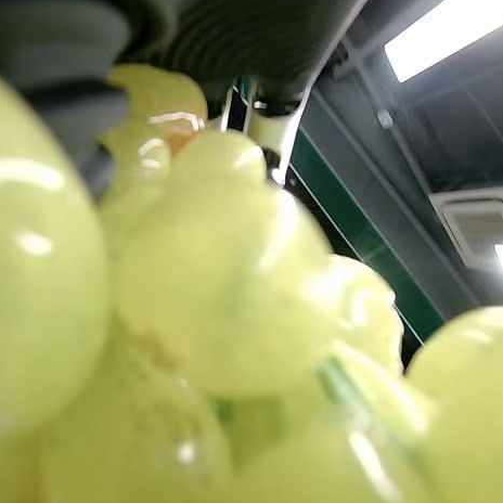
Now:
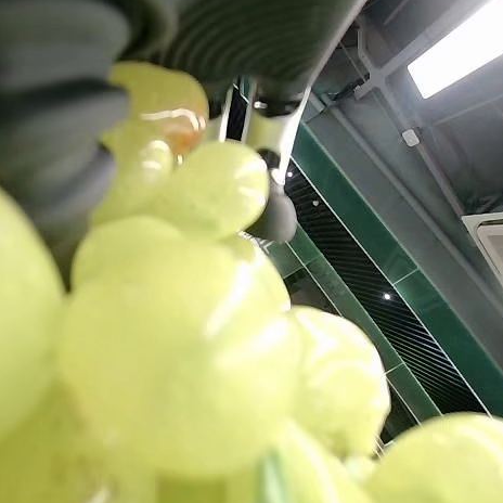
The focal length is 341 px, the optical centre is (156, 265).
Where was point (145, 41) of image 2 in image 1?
on the gripper
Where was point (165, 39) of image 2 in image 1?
on the gripper
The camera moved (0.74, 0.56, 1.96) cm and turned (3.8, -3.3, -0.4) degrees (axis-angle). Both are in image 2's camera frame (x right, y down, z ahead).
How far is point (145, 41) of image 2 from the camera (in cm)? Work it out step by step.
Same point in image 1: it moves with the camera, so can't triangulate
Depth by eye ≈ 6.7 cm
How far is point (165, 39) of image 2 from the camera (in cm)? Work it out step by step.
Same point in image 1: it moves with the camera, so can't triangulate
Depth by eye ≈ 6.8 cm
